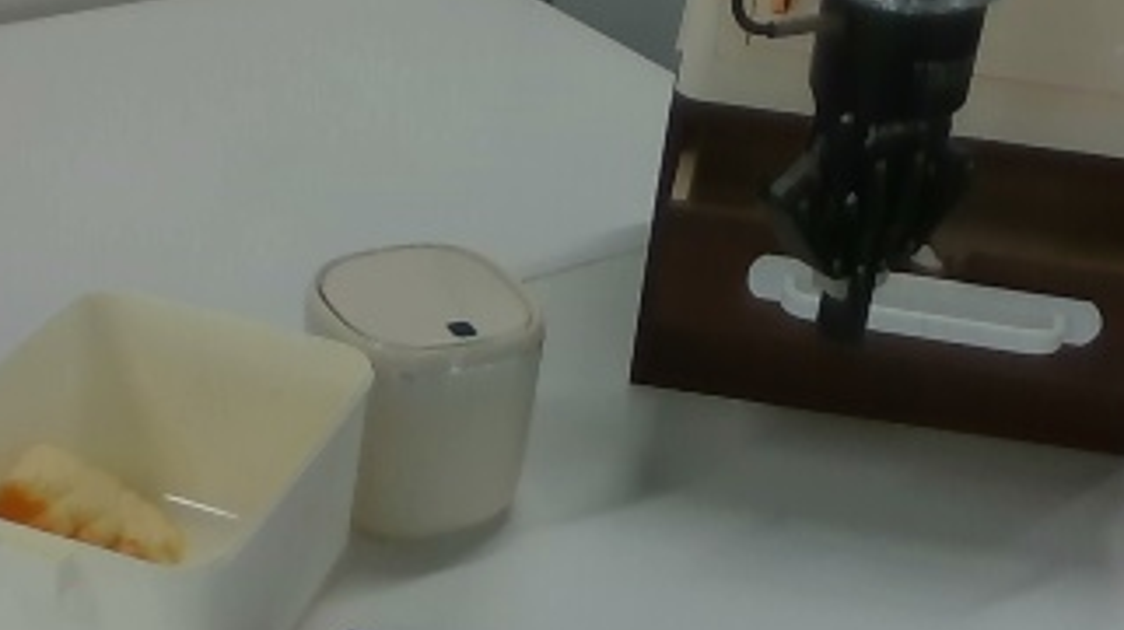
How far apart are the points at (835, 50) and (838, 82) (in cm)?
1.4
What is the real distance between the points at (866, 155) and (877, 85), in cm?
4.2
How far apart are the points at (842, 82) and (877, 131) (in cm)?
3.3
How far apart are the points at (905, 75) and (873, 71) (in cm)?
1.4
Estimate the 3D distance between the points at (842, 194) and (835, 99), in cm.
4.9
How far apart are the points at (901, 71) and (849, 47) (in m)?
0.03
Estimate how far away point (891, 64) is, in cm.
95.1
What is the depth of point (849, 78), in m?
0.96
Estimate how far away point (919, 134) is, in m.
1.00
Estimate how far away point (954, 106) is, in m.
0.97
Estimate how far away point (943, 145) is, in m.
1.02
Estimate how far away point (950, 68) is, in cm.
95.6
